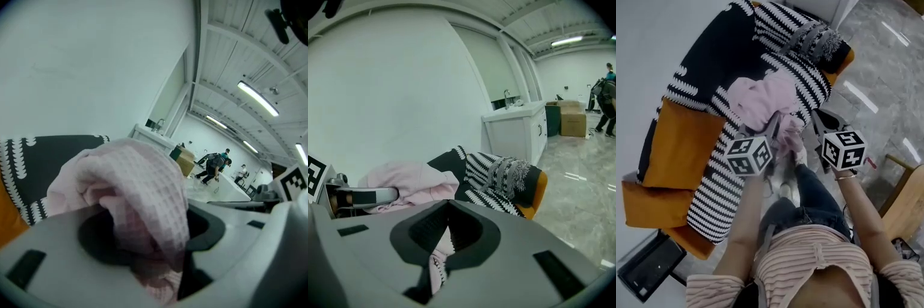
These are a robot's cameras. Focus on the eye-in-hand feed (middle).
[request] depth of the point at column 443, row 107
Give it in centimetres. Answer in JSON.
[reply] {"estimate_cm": 71.2}
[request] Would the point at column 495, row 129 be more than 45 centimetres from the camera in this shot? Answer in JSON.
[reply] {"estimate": true}
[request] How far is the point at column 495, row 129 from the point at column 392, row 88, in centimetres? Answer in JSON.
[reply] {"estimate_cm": 97.8}
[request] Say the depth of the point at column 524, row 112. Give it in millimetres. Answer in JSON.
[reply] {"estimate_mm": 590}
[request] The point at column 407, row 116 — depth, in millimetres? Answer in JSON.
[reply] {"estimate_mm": 573}
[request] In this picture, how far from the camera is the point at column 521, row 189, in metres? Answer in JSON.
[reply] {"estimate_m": 0.407}
